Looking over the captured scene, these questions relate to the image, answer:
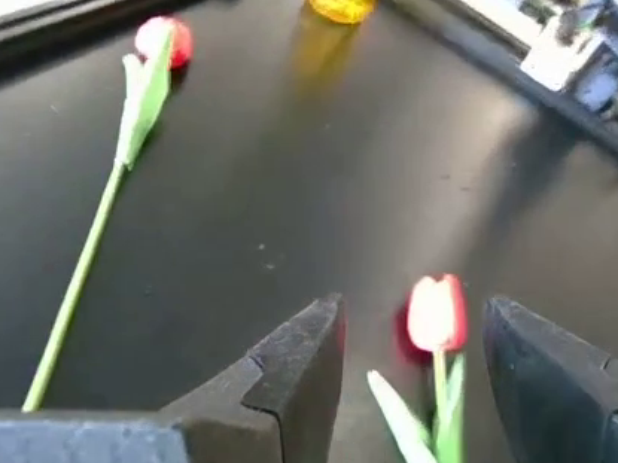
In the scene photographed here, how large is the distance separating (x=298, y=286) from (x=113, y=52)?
0.228m

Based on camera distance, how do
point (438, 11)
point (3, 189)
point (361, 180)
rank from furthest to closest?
point (438, 11) → point (361, 180) → point (3, 189)

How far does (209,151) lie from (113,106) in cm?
6.9

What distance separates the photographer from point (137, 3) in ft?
1.345

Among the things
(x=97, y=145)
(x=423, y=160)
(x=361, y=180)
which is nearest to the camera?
(x=97, y=145)

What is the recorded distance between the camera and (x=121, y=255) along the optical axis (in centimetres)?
28.3

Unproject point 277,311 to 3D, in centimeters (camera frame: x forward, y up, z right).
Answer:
(28.5, -4.7, -1.7)

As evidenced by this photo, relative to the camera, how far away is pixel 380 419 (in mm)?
261

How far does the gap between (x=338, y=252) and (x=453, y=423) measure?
12.7cm

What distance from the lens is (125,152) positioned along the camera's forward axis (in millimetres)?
315

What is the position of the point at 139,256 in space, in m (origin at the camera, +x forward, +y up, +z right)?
(0.286, -0.014, -0.094)

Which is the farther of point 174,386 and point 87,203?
point 87,203

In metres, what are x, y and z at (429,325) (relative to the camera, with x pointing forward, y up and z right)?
(0.279, -0.056, 0.072)

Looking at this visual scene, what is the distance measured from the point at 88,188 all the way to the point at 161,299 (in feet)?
0.281

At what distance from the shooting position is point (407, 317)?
11.99 inches

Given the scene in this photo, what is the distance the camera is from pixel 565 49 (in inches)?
22.11

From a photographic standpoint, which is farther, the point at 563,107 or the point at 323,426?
the point at 563,107

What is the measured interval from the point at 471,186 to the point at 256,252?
199 millimetres

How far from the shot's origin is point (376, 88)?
0.443m

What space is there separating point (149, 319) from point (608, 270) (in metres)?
0.358

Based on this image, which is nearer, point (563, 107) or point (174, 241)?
point (174, 241)

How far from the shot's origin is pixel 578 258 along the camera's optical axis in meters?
0.381

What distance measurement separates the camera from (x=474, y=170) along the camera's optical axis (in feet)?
1.354
